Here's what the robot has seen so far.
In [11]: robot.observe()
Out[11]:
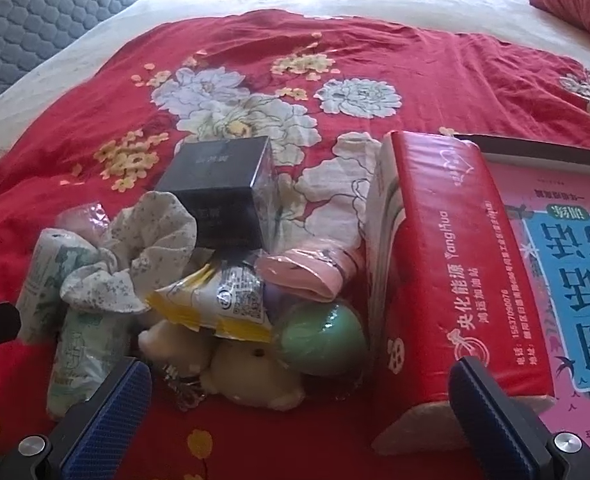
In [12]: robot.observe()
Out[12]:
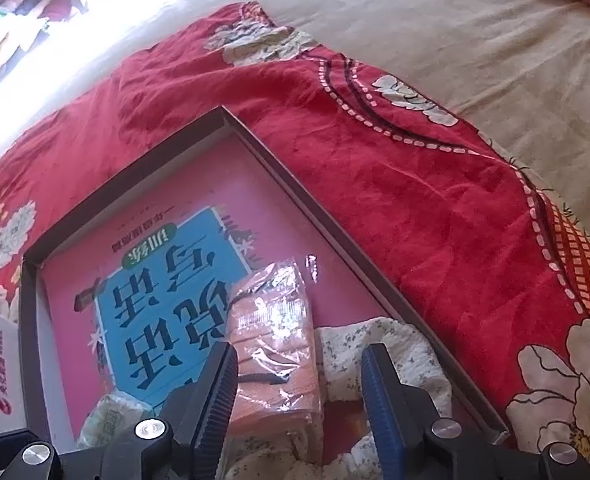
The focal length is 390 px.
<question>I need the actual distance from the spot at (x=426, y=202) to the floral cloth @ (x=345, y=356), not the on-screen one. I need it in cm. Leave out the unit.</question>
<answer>10.9</answer>
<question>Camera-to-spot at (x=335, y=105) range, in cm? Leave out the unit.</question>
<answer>29.4</answer>
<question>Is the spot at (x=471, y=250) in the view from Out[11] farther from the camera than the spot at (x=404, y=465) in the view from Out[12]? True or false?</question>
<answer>true</answer>
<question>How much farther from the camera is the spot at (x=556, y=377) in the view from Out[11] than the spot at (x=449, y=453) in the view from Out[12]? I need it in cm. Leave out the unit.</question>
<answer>14.2</answer>
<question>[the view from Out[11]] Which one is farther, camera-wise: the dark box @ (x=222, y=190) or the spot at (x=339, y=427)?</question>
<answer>dark box @ (x=222, y=190)</answer>
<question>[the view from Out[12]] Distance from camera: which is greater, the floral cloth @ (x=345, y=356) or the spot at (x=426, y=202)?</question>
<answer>spot at (x=426, y=202)</answer>
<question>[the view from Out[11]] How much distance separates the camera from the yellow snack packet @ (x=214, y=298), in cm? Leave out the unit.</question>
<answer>20.2</answer>
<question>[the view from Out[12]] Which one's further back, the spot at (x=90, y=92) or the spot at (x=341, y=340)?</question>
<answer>spot at (x=90, y=92)</answer>
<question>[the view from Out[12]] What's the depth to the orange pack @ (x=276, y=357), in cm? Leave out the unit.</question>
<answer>16.0</answer>
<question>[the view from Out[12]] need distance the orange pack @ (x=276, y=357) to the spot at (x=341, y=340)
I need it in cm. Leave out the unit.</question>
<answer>3.2</answer>
